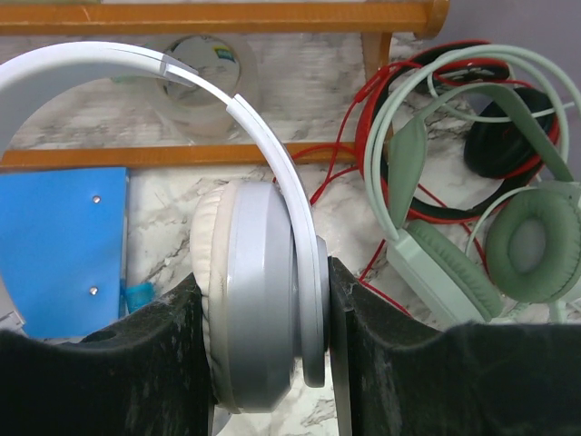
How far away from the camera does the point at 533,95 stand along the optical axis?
1.037 ft

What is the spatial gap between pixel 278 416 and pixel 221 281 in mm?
276

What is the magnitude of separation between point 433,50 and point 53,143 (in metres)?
0.40

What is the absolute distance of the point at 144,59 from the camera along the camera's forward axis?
124 millimetres

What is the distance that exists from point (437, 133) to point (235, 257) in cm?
36.0

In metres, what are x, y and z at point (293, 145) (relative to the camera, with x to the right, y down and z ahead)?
(0.000, -0.077, 0.366)

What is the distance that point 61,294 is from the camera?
328mm

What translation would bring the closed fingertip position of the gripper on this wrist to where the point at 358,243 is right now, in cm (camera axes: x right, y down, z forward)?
(7.2, 0.4, 21.7)

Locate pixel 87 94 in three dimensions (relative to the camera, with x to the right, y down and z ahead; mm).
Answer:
(-230, -142, 394)

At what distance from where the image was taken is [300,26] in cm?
24.3

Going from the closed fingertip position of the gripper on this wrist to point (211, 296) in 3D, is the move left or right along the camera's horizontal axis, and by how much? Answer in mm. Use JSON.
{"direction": "left", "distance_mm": 18}

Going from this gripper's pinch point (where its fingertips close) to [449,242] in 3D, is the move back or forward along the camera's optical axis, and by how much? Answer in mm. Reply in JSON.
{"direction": "forward", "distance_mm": 127}

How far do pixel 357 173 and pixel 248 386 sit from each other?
12.09 inches

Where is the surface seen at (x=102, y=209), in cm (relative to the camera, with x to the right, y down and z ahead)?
(-18.6, -1.1, 34.4)

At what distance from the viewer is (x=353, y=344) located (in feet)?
0.30

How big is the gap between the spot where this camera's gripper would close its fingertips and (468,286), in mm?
177

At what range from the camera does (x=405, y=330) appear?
74 millimetres

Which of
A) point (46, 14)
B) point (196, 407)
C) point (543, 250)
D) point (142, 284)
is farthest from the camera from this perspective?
point (142, 284)

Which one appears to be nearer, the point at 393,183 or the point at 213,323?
the point at 213,323

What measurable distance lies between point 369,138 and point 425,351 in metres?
0.27

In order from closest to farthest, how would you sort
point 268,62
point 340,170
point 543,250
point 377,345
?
point 377,345
point 543,250
point 340,170
point 268,62

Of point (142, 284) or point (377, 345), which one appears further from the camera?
point (142, 284)

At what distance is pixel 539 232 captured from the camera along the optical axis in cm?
29.7

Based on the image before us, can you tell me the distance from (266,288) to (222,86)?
0.30m

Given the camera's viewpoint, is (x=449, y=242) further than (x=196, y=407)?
Yes

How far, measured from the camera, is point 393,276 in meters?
0.36

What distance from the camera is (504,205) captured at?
35.3cm
